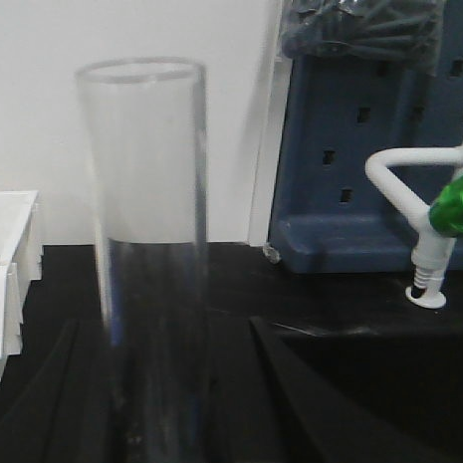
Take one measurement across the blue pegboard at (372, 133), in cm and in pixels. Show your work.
Real span ≈ 21.8 cm
Endpoints: (286, 121), (453, 145)
Apparent span = √((453 - 286)² + (145 - 121)²) = 169 px
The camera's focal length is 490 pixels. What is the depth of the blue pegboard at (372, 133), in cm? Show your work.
Distance from the camera = focal length × real span / apparent span = 490 × 21.8 / 169 = 63.2 cm
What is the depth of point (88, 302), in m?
0.589
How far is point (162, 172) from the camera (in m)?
0.086
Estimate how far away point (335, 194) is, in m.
0.662
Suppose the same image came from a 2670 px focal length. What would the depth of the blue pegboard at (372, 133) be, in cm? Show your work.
Distance from the camera = focal length × real span / apparent span = 2670 × 21.8 / 169 = 344.4 cm
